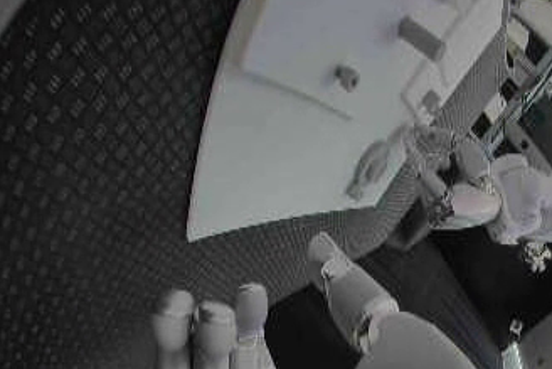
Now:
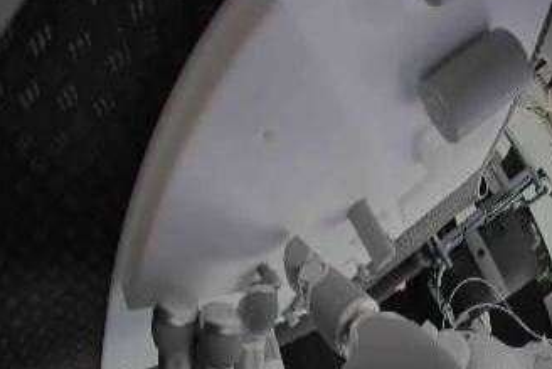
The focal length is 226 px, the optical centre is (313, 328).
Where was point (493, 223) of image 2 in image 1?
[531, 111]
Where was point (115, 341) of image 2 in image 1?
[209, 156]
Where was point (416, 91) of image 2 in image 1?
out of view
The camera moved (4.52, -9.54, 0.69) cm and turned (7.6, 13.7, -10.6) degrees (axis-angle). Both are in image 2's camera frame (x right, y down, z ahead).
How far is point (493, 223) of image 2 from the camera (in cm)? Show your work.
Match in image 1: (531, 111)
Lens distortion: too large to triangulate
Estimated depth: about 84.4 cm
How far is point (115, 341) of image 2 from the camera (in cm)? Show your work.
Match in image 1: (209, 156)
Lens distortion: too large to triangulate
Estimated depth: about 11.2 cm
